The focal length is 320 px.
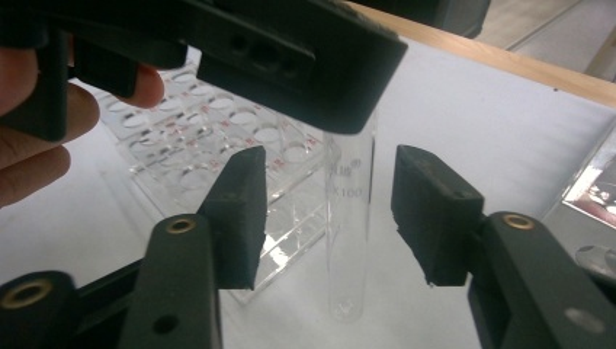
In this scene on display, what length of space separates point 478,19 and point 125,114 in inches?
80.39

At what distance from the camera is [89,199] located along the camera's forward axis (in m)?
0.24

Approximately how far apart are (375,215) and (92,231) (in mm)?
203

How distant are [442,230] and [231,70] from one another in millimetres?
61

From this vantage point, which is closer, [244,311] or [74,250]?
[244,311]

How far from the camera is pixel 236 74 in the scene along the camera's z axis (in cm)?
6.6

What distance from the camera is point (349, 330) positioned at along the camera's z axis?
6.85 inches

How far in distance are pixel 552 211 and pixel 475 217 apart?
106 millimetres

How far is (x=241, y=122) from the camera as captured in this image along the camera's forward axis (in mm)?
191

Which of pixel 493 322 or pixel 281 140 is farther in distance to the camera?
pixel 281 140

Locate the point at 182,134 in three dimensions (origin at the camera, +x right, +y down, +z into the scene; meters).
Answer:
(-0.075, -0.024, 0.189)

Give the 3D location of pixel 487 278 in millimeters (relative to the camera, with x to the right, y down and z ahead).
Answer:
(39, 23, 68)

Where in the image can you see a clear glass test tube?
[349,240]

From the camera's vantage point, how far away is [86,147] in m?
0.29

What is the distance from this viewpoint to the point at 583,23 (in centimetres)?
213.3

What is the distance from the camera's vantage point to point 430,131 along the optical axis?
290 mm

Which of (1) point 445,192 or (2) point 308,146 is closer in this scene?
(1) point 445,192

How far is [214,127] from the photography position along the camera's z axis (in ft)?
0.63

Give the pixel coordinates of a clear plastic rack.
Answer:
(218, 159)
